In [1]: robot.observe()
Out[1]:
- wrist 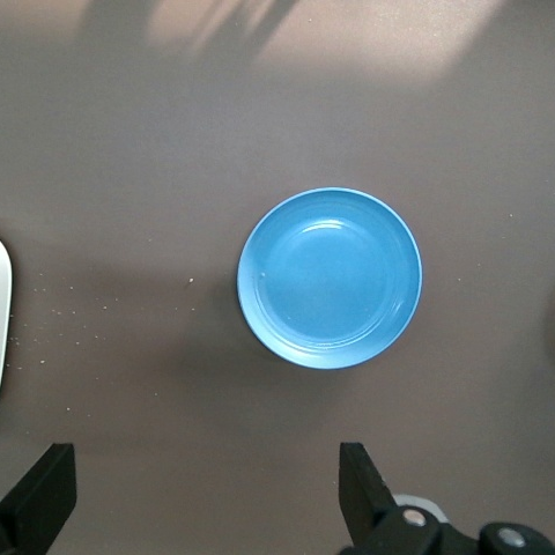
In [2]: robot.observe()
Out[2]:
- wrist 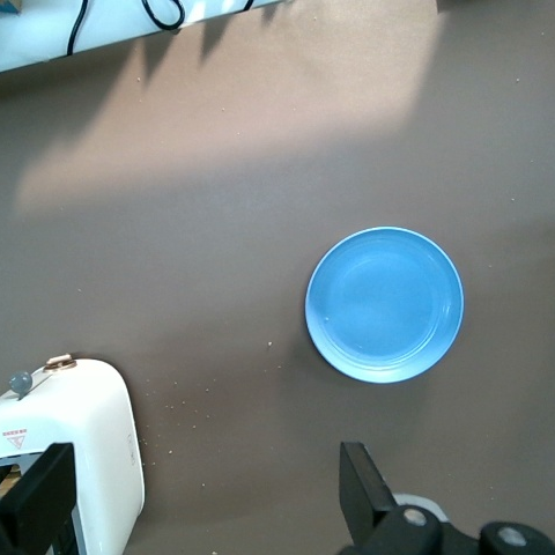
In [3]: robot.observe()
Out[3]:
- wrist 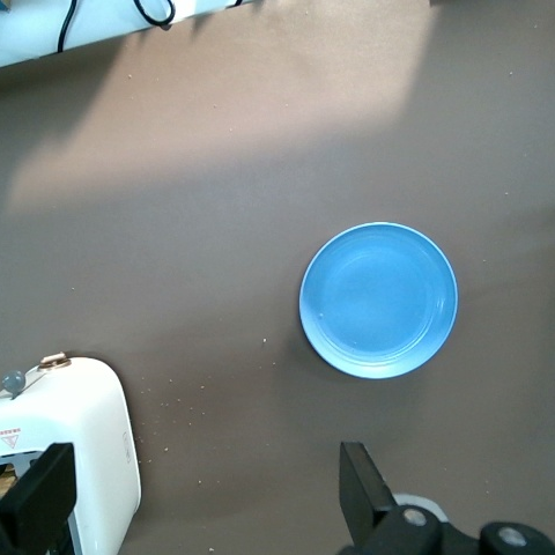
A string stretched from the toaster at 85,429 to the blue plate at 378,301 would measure 38.0 centimeters.
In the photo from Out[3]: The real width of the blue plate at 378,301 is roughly 19.8 centimeters.
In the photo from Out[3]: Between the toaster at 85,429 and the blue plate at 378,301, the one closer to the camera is the toaster.
